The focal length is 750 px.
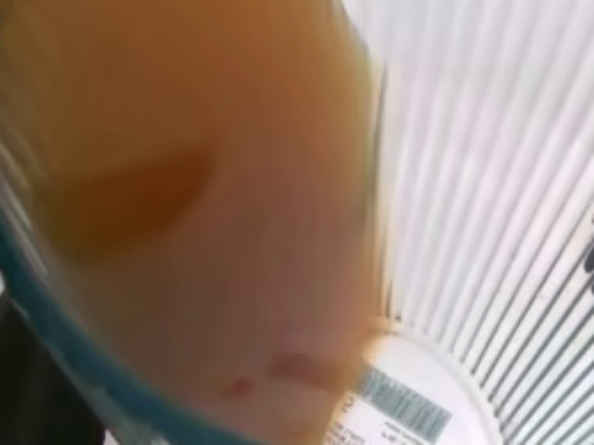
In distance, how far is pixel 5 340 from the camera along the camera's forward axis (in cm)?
8.9

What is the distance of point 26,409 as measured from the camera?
0.264 ft

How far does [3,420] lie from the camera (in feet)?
0.258

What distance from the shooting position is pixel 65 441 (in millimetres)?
82
